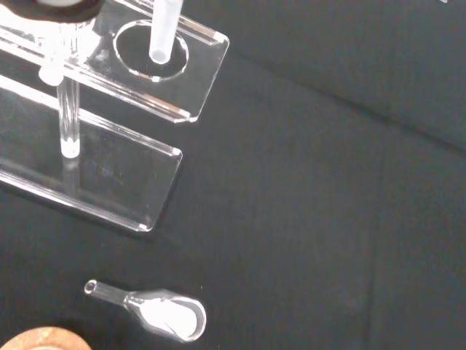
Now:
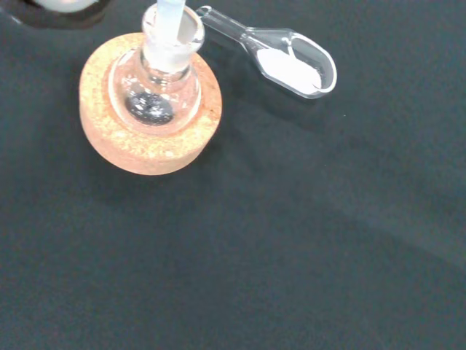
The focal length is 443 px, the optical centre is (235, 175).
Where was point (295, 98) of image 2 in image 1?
[174, 341]
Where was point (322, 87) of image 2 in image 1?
[195, 333]
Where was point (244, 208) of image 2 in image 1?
out of view
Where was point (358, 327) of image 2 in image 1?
out of view
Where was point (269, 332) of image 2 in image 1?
out of view
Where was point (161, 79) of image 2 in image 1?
out of view
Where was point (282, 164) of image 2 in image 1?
out of view
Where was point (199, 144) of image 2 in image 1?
out of view
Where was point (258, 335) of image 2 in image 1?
out of view
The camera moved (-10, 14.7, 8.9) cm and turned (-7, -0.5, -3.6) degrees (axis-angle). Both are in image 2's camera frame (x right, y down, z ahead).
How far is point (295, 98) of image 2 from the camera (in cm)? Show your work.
In image 1: (174, 341)
Lens distortion: small
Corrected for the turn = (174, 341) rotated by (7, 0.5, 3.6) degrees = (172, 278)
Disparity in y = 278 - 98 = 180 px
Pixels from centre = 278 - 175 = 103 px
Depth = (focal length * move down - pixels from centre * move ahead) / disparity = (443 * 14.7 - 103 * 8.9) / 180 = (6512.1 - 916.7) / 180 = 5595.4 / 180 = 31.1 cm
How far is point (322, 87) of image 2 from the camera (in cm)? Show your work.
In image 1: (195, 333)
Lens distortion: small
Corrected for the turn = (195, 333) rotated by (7, 0.5, 3.6) degrees = (192, 272)
Disparity in y = 272 - 87 = 185 px
Pixels from centre = 272 - 175 = 97 px
Depth = (focal length * move down - pixels from centre * move ahead) / disparity = (443 * 14.7 - 97 * 8.9) / 185 = (6512.1 - 863.3) / 185 = 5648.8 / 185 = 30.5 cm
